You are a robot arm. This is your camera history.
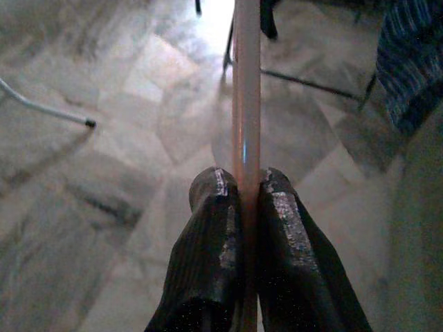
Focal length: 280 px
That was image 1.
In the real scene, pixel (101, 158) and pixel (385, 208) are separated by 89 centimeters, point to point.
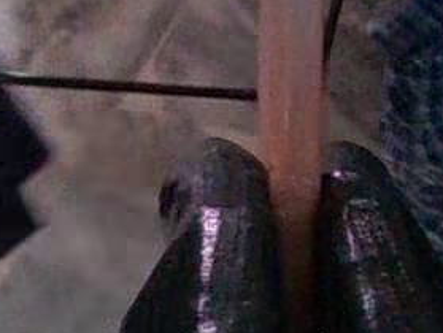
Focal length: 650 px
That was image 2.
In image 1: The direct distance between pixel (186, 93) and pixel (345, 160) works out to 62 centimeters.
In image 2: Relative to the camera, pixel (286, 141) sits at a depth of 8 centimeters.
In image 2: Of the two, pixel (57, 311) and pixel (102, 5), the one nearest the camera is pixel (57, 311).
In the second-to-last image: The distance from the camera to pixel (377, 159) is 94 centimeters.
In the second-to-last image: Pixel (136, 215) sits 79 centimeters from the camera.
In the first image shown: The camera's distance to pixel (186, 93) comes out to 107 centimeters.
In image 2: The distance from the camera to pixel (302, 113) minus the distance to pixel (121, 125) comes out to -83 centimeters.
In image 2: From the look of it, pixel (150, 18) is 105 centimeters from the camera.
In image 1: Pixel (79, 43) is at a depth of 121 centimeters.
